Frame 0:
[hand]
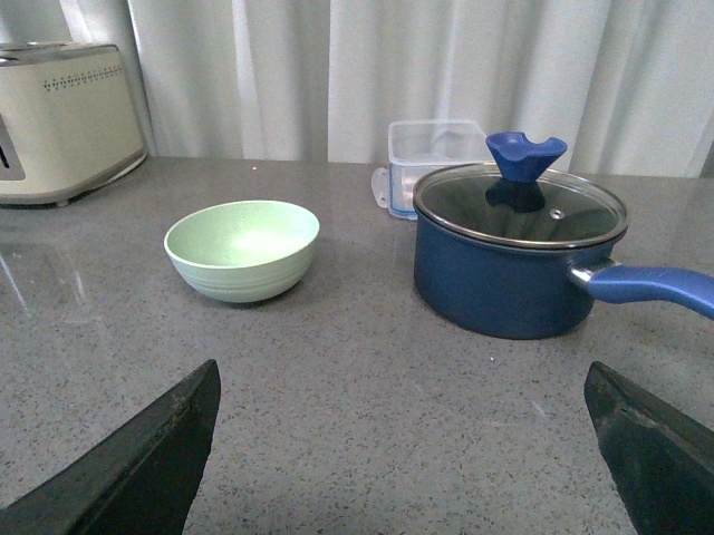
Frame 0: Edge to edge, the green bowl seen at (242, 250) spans 11.8 cm.
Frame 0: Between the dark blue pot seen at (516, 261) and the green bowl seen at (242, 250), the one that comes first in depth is the dark blue pot.
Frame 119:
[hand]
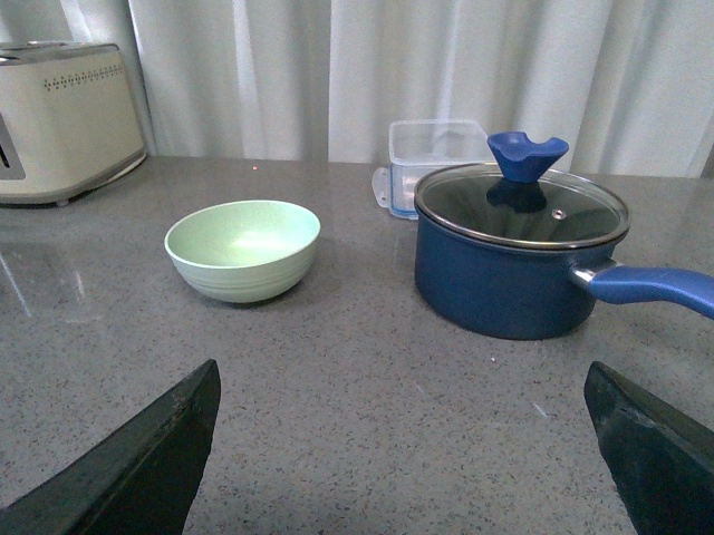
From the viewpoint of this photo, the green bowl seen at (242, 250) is 44.2 cm away.
